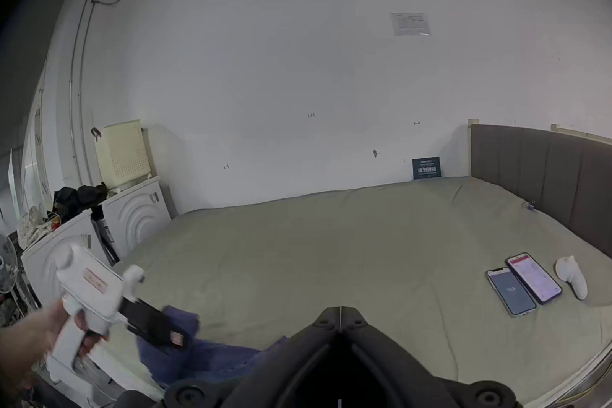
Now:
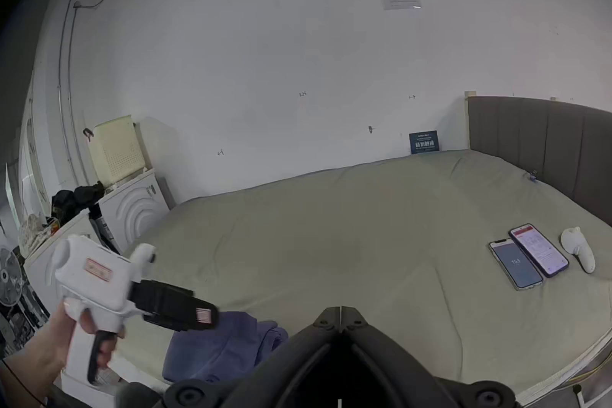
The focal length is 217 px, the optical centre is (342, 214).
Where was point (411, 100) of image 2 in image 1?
[416, 126]
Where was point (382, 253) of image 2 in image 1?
[383, 278]
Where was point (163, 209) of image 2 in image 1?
[165, 218]
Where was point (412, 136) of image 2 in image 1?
[415, 161]
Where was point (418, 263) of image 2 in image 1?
[417, 289]
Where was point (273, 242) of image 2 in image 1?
[277, 262]
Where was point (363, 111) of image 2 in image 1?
[369, 135]
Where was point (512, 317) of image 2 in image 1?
[506, 342]
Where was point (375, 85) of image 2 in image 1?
[381, 110]
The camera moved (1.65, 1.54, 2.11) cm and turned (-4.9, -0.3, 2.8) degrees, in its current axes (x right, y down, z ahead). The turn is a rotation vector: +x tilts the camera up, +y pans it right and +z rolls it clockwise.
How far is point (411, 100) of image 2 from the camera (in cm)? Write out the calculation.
In image 1: (416, 126)
Lens distortion: too large to triangulate
Estimated depth: about 109.7 cm
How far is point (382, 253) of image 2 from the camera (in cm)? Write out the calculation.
In image 1: (383, 278)
Lens distortion: small
With the camera's turn undone = (383, 278) rotated by (4.9, 0.3, -2.8) degrees = (386, 256)
Shift in x = 386 - 382 = 4 px, too small to triangulate
Estimated depth: about 48.4 cm
